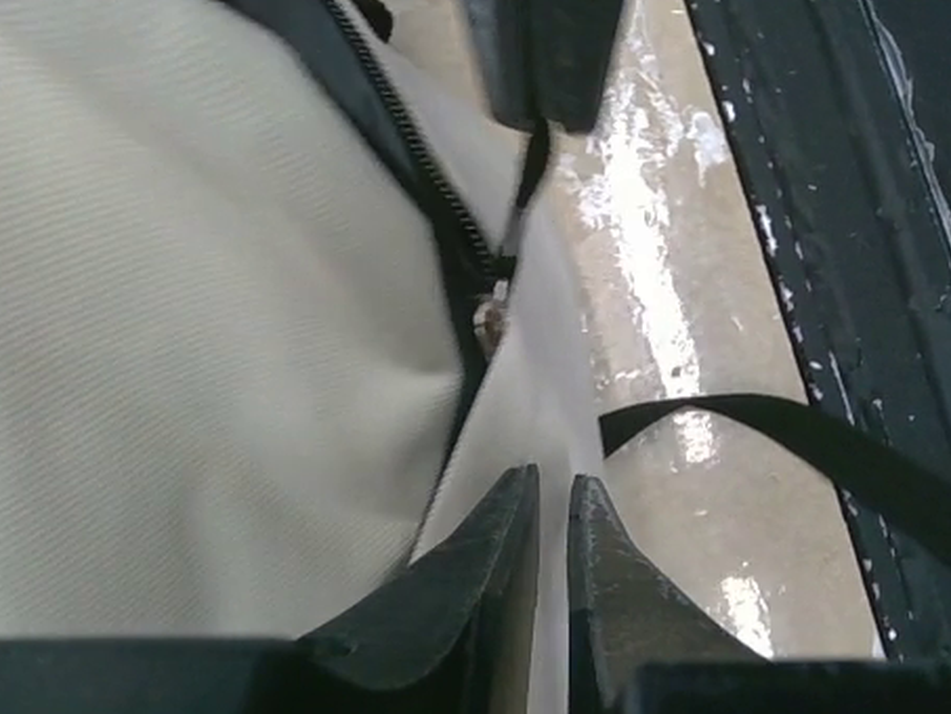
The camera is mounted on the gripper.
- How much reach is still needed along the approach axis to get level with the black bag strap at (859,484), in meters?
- About 0.068 m along the axis.
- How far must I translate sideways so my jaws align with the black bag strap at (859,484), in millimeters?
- 94 mm to the right to line up with the black bag strap at (859,484).
